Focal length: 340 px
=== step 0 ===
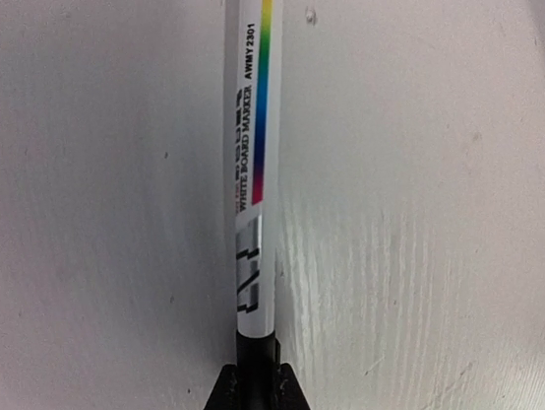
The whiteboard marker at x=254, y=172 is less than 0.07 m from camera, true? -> Nope
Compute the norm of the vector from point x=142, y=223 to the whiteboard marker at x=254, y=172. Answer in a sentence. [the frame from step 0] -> From point x=142, y=223 to the whiteboard marker at x=254, y=172 it is 0.03 m.
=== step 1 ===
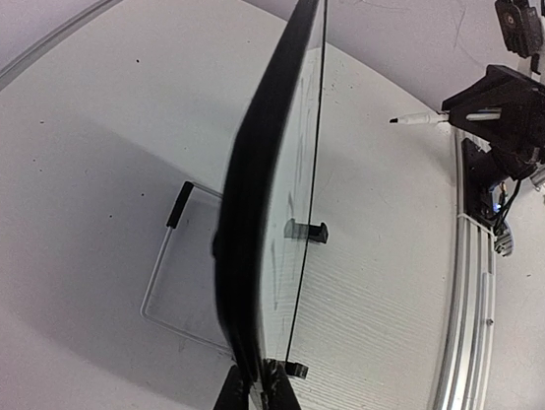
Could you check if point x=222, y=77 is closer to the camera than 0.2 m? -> Nope
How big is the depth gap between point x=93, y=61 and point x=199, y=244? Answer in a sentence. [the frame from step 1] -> With point x=199, y=244 set to zero depth, point x=93, y=61 sits at 0.07 m.
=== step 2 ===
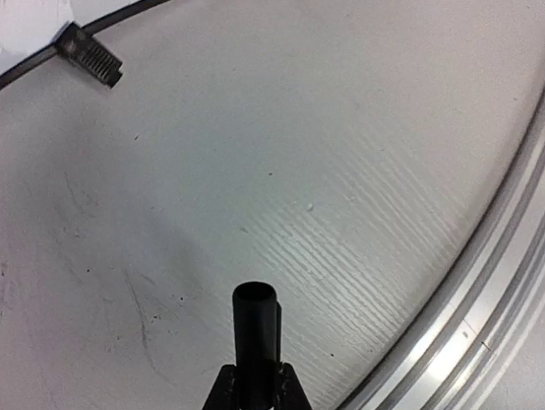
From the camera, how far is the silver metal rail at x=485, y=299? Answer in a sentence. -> The silver metal rail at x=485, y=299 sits 0.18 m from the camera.
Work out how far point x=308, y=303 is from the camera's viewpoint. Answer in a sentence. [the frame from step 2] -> From where the picture was taken, point x=308, y=303 is about 0.17 m away.
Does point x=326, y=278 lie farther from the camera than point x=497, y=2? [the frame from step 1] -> Yep
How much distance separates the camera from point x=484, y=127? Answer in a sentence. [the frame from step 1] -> Seen from the camera, point x=484, y=127 lies at a depth of 0.25 m.
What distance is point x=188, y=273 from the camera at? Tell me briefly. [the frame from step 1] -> Point x=188, y=273 has a depth from the camera of 0.33 m.
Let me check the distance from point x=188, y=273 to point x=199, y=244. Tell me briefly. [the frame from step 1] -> Point x=188, y=273 and point x=199, y=244 sit about 0.03 m from each other.
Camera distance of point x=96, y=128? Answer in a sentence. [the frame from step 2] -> Relative to the camera, point x=96, y=128 sits at a depth of 0.15 m.
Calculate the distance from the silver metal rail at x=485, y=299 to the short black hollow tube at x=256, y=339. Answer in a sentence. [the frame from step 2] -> A straight line from the silver metal rail at x=485, y=299 to the short black hollow tube at x=256, y=339 would be 0.17 m long.
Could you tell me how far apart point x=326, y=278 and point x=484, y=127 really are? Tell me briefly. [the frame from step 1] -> The Euclidean distance from point x=326, y=278 to point x=484, y=127 measures 0.23 m.
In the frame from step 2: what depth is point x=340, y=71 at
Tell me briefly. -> Point x=340, y=71 sits 0.18 m from the camera.
